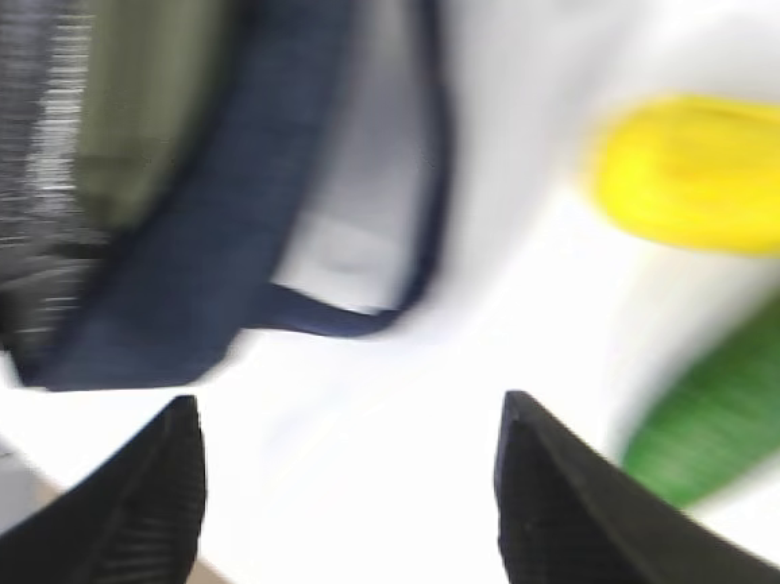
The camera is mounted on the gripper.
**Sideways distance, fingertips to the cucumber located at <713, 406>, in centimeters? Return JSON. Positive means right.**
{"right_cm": 12.2}

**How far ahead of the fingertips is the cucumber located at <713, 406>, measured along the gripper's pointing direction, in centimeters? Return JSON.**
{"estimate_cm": 8.1}

